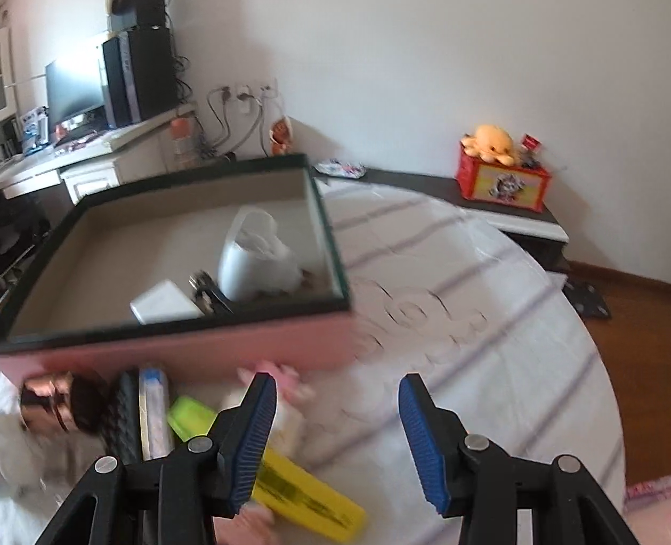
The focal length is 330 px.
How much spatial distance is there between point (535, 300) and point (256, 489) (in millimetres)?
249

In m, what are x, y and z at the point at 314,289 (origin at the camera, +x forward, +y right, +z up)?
(0.245, -0.016, -0.012)

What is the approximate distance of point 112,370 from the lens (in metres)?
0.16

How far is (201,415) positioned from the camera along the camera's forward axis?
136 millimetres

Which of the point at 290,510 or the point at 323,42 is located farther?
the point at 323,42

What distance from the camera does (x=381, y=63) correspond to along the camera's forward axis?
1.04 metres

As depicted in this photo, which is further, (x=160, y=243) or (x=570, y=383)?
(x=160, y=243)

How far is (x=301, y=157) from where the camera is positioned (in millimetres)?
341

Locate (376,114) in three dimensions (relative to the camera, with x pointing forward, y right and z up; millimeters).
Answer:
(1167, 157, 615)

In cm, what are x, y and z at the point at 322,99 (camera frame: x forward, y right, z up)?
(115.3, -4.9, 67.6)

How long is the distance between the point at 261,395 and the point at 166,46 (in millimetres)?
1407

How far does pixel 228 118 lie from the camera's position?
1216 millimetres

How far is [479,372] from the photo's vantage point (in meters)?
0.19

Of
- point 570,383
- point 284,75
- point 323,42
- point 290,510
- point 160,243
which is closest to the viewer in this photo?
point 290,510

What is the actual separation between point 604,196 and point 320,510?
5.629 feet

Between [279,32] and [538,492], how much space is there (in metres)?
1.38

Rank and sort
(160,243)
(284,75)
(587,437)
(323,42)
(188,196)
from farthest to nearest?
(284,75), (323,42), (188,196), (160,243), (587,437)

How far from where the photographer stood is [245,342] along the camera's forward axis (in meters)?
0.17

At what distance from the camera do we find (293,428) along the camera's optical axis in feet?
0.48

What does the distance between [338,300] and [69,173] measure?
1199 millimetres

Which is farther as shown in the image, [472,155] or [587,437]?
[472,155]

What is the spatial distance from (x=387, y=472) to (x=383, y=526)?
3.0 centimetres

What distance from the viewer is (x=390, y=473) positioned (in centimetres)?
14.2
